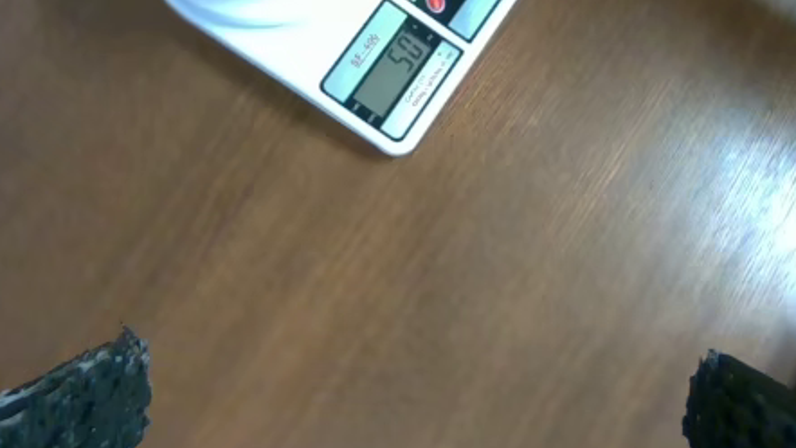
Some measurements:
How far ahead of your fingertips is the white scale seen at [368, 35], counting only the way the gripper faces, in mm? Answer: Still 263 mm.
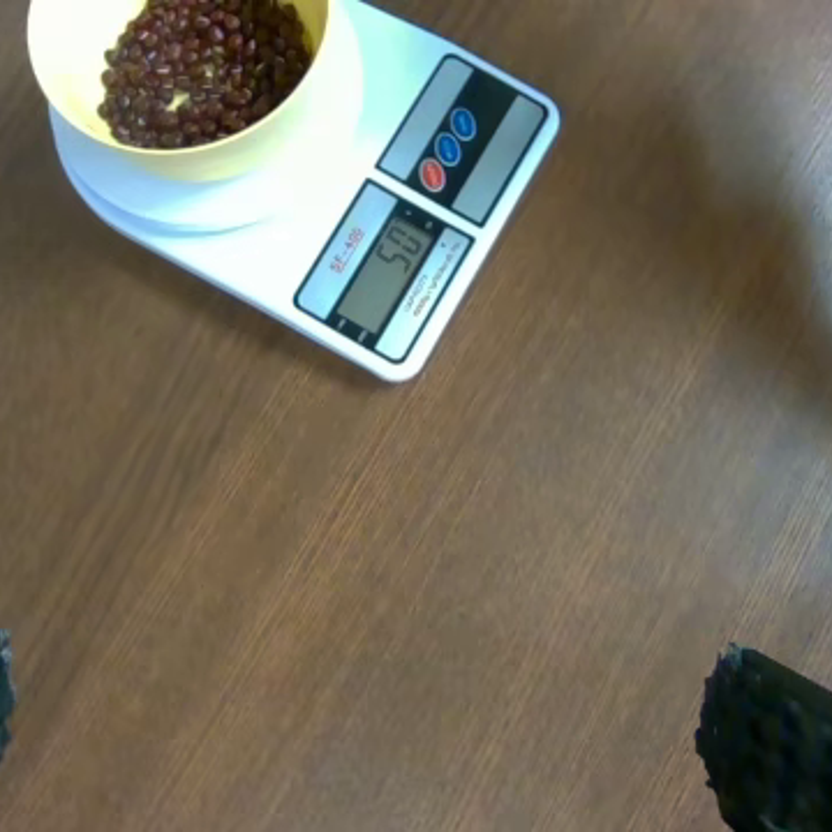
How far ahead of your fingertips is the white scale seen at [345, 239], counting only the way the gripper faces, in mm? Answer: Still 261 mm.
